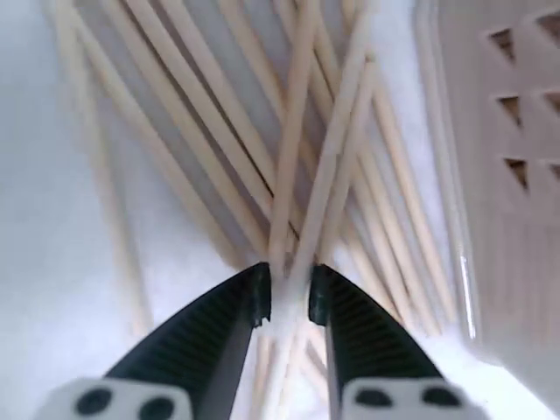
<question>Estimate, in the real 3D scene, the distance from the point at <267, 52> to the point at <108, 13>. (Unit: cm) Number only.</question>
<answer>4.6</answer>
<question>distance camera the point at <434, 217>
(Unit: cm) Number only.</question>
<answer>14.2</answer>
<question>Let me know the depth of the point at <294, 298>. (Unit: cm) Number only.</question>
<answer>13.6</answer>
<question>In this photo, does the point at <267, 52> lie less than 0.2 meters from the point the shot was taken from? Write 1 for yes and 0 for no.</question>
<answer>1</answer>
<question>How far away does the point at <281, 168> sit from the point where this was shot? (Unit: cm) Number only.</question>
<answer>12.9</answer>
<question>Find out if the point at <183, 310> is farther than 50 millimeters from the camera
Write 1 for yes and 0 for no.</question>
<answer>1</answer>
